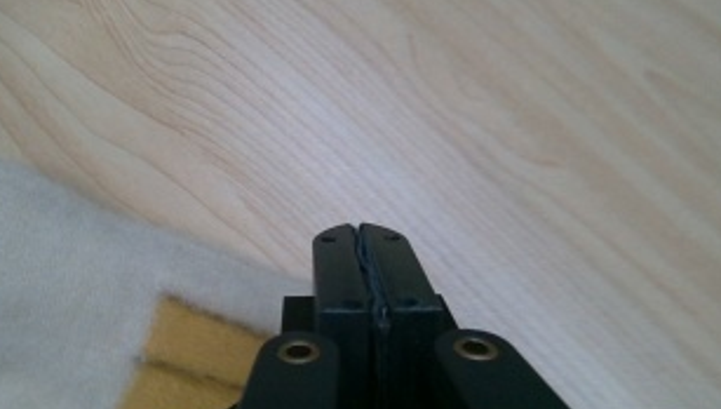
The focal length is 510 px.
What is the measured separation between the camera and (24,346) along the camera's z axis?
13.9cm

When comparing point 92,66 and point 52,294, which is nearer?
point 52,294

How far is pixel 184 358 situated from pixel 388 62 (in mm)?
132

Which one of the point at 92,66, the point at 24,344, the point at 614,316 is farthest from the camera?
the point at 92,66

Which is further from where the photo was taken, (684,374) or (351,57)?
(351,57)

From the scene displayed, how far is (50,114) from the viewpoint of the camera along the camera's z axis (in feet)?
0.587

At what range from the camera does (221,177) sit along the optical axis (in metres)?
0.173

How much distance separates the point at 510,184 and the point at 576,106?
0.146ft

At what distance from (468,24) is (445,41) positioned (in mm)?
14

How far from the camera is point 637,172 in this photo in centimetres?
18.8

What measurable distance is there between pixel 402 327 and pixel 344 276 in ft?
0.050

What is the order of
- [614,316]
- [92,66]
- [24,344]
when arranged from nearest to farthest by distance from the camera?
[24,344], [614,316], [92,66]

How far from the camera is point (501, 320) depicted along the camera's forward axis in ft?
0.522

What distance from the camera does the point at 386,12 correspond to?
21.4 cm

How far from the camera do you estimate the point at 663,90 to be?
8.12 inches

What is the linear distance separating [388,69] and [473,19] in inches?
1.74

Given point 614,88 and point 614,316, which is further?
point 614,88

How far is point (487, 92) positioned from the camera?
199mm

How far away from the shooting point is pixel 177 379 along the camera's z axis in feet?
0.434

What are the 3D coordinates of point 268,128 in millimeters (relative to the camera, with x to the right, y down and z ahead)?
(-33, -27, 184)

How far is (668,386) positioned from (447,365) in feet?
0.400

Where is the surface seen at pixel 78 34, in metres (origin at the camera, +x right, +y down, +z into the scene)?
(-0.113, -0.068, 0.197)

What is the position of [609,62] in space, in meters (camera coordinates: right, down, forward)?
(0.096, -0.055, 0.211)
